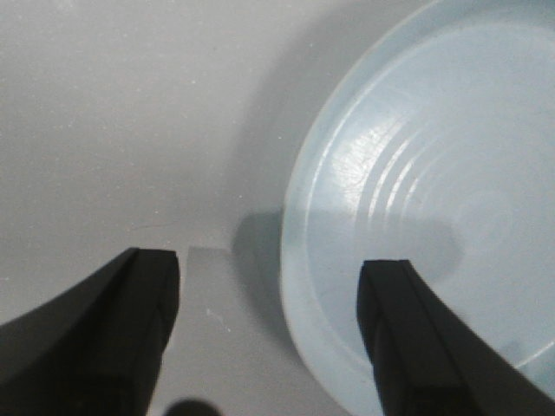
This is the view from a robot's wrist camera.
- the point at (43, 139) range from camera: 0.139 metres
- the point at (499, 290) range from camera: 0.197 metres
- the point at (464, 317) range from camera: 0.196 metres
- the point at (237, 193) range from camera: 0.158 metres
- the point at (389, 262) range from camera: 0.111 metres
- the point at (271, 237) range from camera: 0.166 metres
